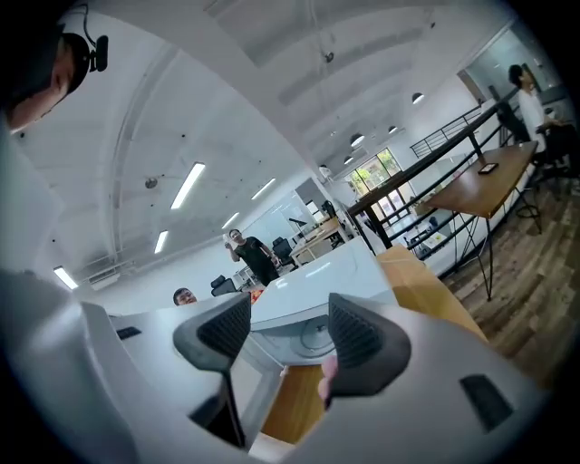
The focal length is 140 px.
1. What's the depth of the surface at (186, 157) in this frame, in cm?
~221 cm
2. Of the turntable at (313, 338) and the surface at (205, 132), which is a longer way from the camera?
the surface at (205, 132)
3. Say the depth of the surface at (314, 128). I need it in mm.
~3451 mm
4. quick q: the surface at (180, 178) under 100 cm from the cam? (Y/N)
N
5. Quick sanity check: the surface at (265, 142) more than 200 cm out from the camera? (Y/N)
Y
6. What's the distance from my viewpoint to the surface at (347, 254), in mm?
~388 mm
